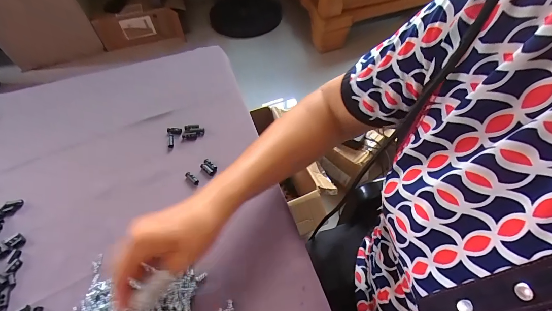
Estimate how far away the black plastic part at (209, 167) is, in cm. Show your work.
Opposite edges: (203, 160), (216, 172)
True size ≈ 2.7 cm
Size in the image = sqrt((216 - 203)^2 + (172 - 160)^2) = 18 px
Focal length ≈ 290 px
Distance from the camera = focal length * true size / size in the image = 290 * 2.7 / 18 = 43.5 cm
